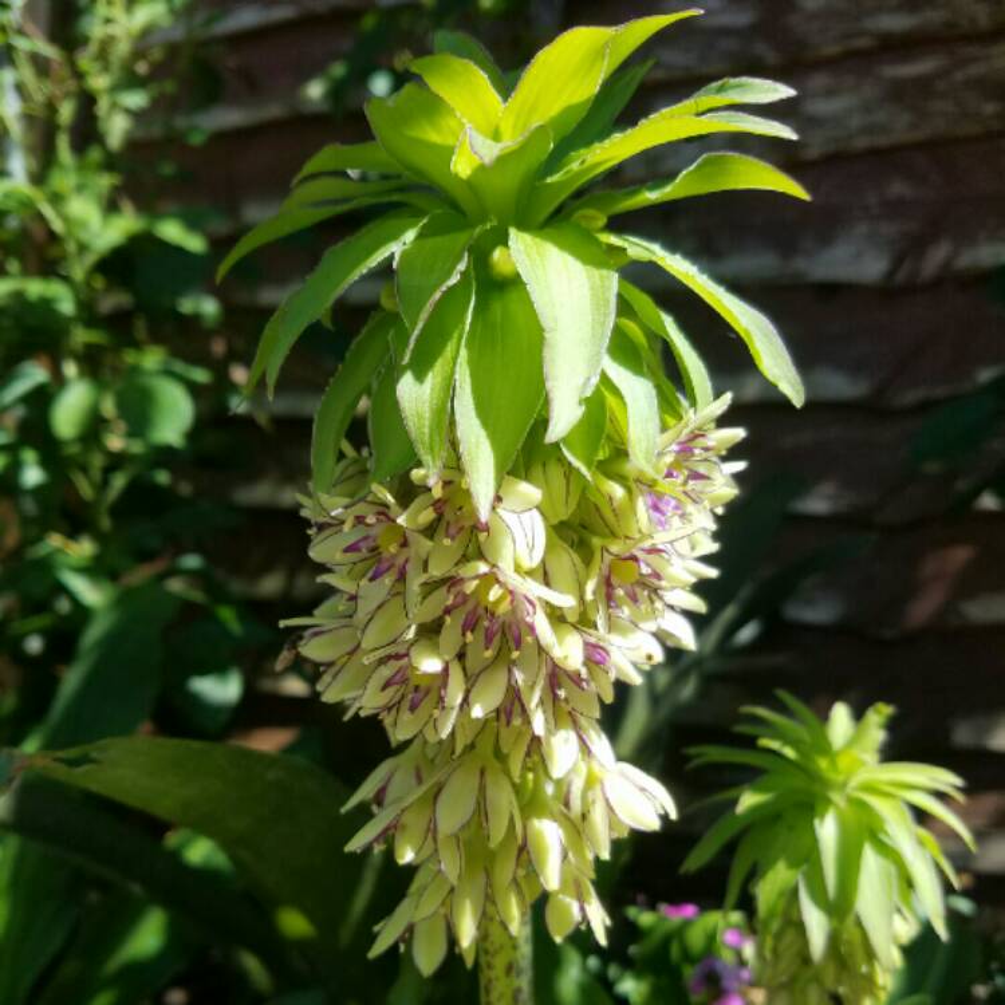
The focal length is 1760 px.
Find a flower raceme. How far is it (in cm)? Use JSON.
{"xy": [515, 458], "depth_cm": 32.0}
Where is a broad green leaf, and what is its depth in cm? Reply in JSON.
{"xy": [228, 820], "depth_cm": 41.2}
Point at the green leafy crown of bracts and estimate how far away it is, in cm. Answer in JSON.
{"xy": [513, 259], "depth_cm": 30.9}
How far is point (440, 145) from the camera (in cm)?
32.1
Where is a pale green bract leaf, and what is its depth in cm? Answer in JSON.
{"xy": [643, 142], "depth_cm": 31.7}
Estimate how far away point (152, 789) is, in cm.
39.6
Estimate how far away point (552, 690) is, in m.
0.329
